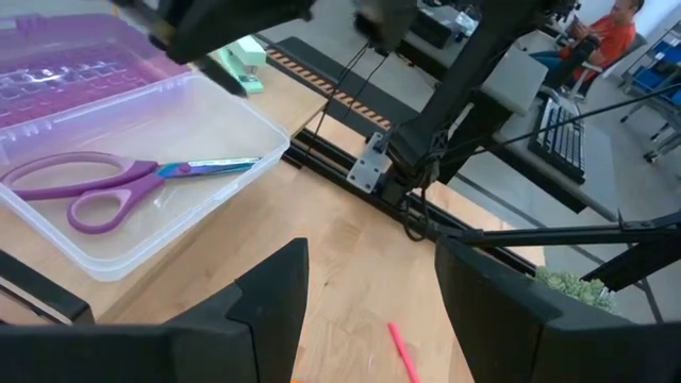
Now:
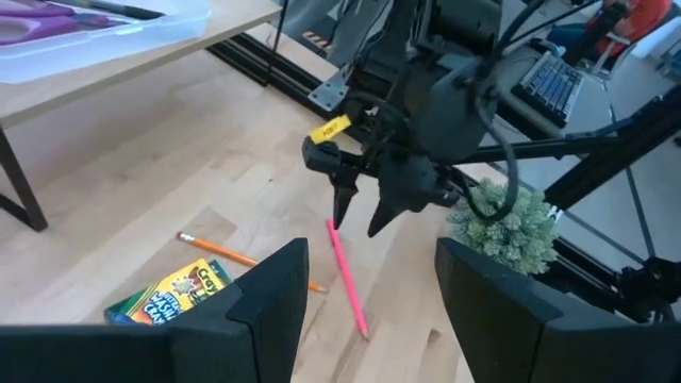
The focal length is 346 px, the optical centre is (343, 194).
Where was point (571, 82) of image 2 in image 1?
[577, 131]
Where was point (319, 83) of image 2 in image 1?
[354, 161]
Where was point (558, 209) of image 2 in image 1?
[609, 289]
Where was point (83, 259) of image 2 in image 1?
out of view
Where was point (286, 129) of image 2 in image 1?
[330, 217]
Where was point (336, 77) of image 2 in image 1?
[368, 151]
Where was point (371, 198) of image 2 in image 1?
[424, 288]
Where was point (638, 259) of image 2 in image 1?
hidden
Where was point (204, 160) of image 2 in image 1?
hidden
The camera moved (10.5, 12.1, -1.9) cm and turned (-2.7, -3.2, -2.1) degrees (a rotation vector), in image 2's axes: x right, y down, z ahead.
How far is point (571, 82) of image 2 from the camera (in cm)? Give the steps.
In image 1: (577, 131)
Lens distortion: small
Without the rotation = (577, 131) rotated by (2.7, 3.2, 2.1) degrees = (611, 120)
Shift in x = 611 − 571 = 40 px
Pixels from centre = 611 − 343 = 268 px
Depth = (focal length × move right − pixels from centre × move ahead) / shift = (346 × 10.5 − 268 × (-1.9)) / 40 = (3633 − (-509.2)) / 40 = 4142.2 / 40 = 103.6 cm
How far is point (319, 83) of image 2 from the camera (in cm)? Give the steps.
In image 1: (354, 161)
Lens distortion: small
Without the rotation = (354, 161) rotated by (2.7, 3.2, 2.1) degrees = (375, 145)
Shift in y = 145 − 83 = 62 px
Pixels from centre = 145 − 194 = -49 px
Depth = (focal length × move down − pixels from centre × move ahead) / shift = (346 × 12.1 − (-49) × (-1.9)) / 62 = (4186.6 − 93.1) / 62 = 4093.5 / 62 = 66.0 cm
